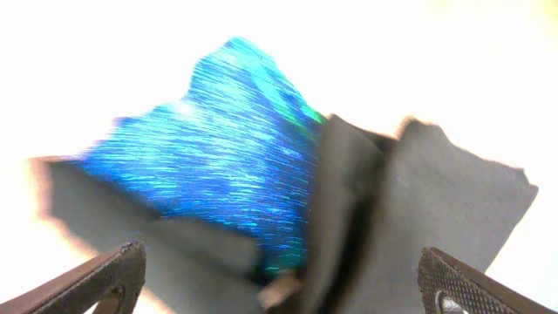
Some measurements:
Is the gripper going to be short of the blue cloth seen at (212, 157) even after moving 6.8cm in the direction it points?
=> yep
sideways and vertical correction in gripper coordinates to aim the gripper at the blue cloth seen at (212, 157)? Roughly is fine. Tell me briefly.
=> Shift 6cm left and 4cm down.
